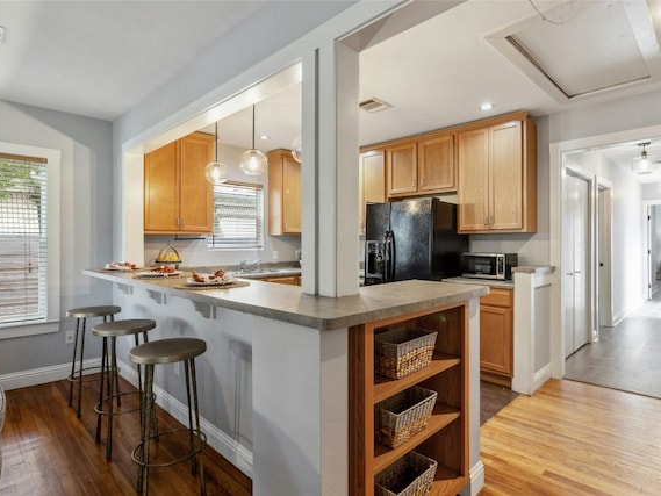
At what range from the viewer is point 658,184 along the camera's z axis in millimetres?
7446

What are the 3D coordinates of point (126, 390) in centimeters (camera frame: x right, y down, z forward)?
(-173, 121, 330)

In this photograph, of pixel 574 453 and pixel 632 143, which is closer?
pixel 574 453

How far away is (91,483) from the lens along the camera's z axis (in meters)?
2.03

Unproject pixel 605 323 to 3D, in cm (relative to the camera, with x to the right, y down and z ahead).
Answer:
(405, 111, 546)

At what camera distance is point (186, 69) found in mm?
2731

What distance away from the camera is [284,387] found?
4.68 feet

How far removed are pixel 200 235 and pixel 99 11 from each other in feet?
8.85

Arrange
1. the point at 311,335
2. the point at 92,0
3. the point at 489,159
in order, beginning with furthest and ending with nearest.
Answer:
the point at 489,159 > the point at 92,0 > the point at 311,335

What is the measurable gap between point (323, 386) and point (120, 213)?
3319 mm

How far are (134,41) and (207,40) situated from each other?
0.47m

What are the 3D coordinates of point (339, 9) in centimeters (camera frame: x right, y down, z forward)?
(4, -101, 163)

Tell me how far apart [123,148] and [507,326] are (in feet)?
12.7

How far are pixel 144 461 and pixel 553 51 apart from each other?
3310 mm

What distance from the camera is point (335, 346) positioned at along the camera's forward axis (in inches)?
52.0

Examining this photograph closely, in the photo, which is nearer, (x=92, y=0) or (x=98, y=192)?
(x=92, y=0)

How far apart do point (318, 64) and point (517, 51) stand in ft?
4.86

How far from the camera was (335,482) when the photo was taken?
1.33 metres

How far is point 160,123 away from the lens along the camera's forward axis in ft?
9.92

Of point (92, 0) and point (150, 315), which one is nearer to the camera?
point (92, 0)

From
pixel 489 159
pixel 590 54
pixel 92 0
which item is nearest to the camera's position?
pixel 92 0

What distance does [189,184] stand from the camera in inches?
165

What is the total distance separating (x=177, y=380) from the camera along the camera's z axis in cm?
270
